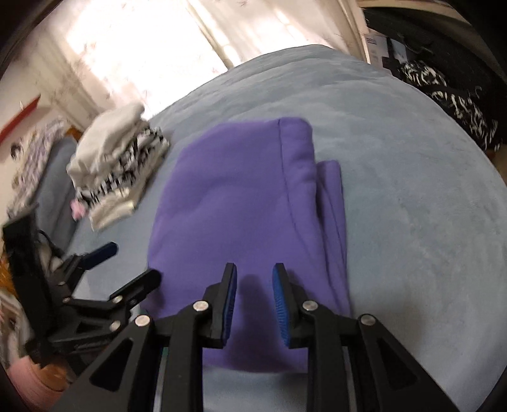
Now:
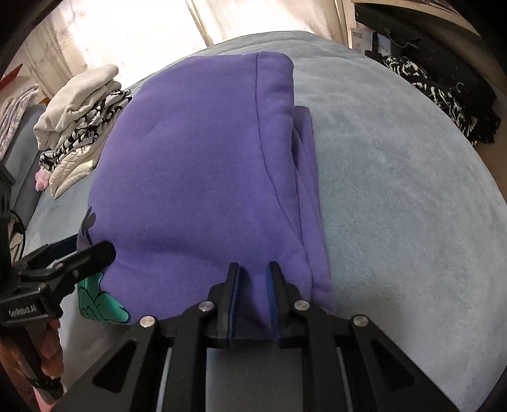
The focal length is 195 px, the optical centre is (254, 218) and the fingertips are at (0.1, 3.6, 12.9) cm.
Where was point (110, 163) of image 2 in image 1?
[164, 230]
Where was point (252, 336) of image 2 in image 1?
[279, 374]
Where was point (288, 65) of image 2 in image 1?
[307, 129]
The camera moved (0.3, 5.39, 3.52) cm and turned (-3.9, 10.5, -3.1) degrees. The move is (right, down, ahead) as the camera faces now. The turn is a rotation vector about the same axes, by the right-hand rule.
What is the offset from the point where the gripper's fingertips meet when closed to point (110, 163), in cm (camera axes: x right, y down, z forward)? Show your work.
In image 1: (164, 230)
Lens distortion: too large to triangulate
Depth by eye: about 13.9 cm
Right of the camera: about -13.4 cm
Down from the camera: about -5.1 cm
From the fingertips = (right, down, depth) - fingertips = (-13.4, -5.1, 13.9) - (0.1, 3.6, 12.9) = (-13.5, -8.7, 1.0) cm
Would closing now pinch that exact spot? no
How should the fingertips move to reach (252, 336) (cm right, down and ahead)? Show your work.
In image 1: (279, 374)
Lens distortion: too large to triangulate
Depth by eye: about 10.9 cm
Right of the camera: about -0.1 cm
Down from the camera: about 7.6 cm
From the fingertips = (right, down, depth) - fingertips = (-0.1, 7.6, 10.9) - (0.1, 3.6, 12.9) = (-0.2, 4.0, -2.0) cm
Would closing now pinch that exact spot? no
